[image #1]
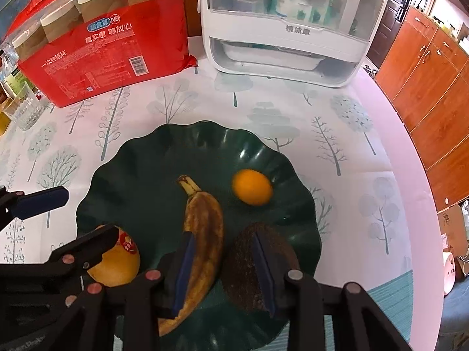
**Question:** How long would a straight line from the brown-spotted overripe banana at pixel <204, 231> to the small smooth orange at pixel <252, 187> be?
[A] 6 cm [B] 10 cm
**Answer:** A

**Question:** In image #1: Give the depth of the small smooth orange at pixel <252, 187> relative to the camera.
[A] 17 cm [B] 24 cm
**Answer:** A

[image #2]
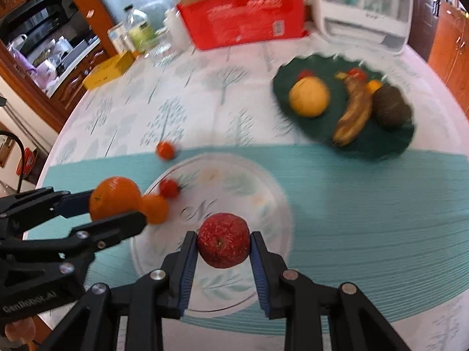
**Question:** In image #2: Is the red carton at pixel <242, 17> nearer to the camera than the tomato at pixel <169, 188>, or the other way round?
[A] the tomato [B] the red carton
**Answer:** A

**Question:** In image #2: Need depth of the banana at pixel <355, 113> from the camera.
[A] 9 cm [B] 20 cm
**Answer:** B

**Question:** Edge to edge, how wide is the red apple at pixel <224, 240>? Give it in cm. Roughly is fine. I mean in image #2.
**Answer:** 3 cm

